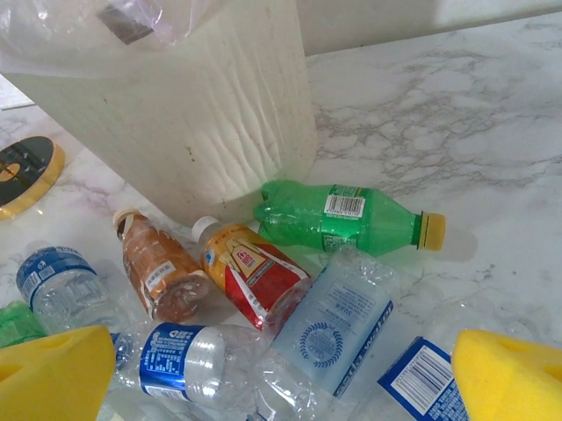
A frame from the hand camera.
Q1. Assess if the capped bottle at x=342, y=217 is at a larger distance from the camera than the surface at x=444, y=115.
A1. No

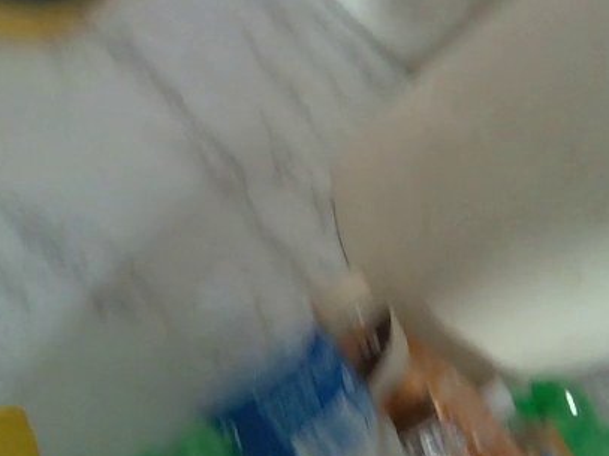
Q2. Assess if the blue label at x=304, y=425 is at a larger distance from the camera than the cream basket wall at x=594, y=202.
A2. No

